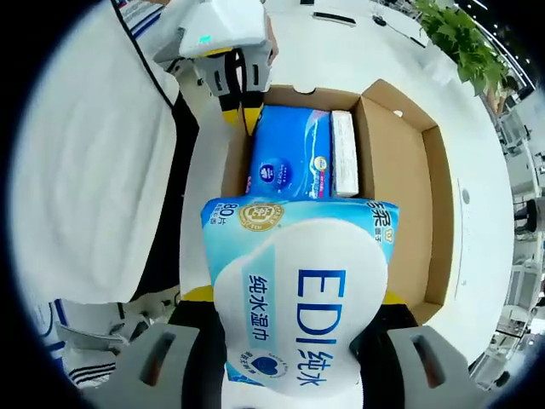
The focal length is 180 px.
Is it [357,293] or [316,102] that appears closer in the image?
[357,293]

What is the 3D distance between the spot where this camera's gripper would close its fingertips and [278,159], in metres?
0.120

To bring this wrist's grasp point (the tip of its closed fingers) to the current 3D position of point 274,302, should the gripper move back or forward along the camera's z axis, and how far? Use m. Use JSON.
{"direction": "back", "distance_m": 0.065}

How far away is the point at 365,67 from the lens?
1.014 feet

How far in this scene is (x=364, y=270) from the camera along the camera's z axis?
6.1 centimetres

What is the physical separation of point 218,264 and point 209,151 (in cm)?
24.4

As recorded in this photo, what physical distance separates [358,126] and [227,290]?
0.655 ft

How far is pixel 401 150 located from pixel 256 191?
0.172 metres

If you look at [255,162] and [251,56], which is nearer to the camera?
[251,56]

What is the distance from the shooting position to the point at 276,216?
7.4 centimetres

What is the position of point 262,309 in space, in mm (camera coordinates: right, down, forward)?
(-9, 40, 63)

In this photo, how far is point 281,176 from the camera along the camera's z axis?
0.178 m

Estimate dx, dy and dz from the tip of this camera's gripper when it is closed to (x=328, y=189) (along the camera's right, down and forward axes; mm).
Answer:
(31, -74, 50)

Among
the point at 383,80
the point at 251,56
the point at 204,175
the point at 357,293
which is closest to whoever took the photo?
the point at 357,293

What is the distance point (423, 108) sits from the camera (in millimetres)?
274

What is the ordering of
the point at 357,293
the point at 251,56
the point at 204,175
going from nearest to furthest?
the point at 357,293
the point at 251,56
the point at 204,175

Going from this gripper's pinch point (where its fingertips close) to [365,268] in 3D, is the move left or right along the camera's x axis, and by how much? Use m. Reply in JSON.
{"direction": "right", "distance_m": 0.019}

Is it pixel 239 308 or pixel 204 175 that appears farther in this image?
pixel 204 175

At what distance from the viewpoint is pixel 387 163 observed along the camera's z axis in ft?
0.517

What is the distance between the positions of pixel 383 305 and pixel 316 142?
168 millimetres

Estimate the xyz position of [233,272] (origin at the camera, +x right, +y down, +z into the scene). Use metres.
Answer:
(-0.021, 0.026, 0.067)

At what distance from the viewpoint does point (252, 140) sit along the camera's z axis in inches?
8.05

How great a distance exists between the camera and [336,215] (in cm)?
7.1

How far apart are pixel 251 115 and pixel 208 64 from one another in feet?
0.255

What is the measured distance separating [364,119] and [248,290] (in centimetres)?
18.9

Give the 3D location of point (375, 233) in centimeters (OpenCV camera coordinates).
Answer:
(3.8, 1.0, 6.9)

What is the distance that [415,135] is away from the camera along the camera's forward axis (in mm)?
192
